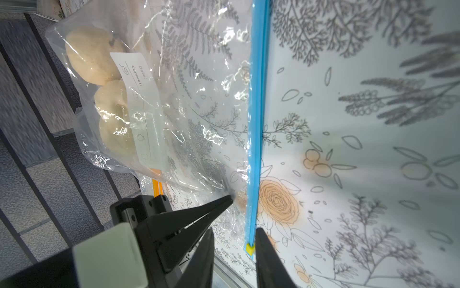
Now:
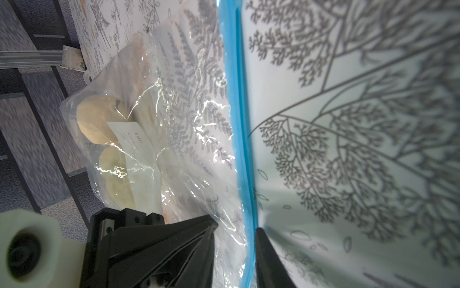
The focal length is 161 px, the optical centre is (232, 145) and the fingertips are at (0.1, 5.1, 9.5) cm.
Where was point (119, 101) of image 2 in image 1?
[115, 36]
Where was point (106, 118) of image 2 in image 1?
[101, 52]
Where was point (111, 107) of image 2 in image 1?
[106, 41]
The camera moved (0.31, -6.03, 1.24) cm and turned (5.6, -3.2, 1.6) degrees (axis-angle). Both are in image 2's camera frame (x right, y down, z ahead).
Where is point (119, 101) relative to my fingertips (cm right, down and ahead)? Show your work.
Match in image 1: (115, 36)
Lens distortion: small, but non-square pixels can throw off triangulation
Estimated depth ≈ 24.3 cm
Right of the camera ≈ -17.0 cm
Down from the camera ≈ -6.1 cm
Offset = (right, down, depth) − fingertips = (-17.0, -6.1, 24.3) − (0.1, 5.1, 9.5) = (-17.1, -11.2, 14.8) cm
Between the fingers? no
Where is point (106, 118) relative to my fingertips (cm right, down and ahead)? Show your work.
Match in image 1: (101, 52)
Lens distortion: small, but non-square pixels can throw off triangulation
Estimated depth ≈ 22.3 cm
Right of the camera ≈ -17.5 cm
Down from the camera ≈ -3.4 cm
Offset = (right, down, depth) − fingertips = (-17.5, -3.4, 22.3) − (0.1, 5.1, 9.5) = (-17.6, -8.5, 12.8) cm
Between the fingers? no
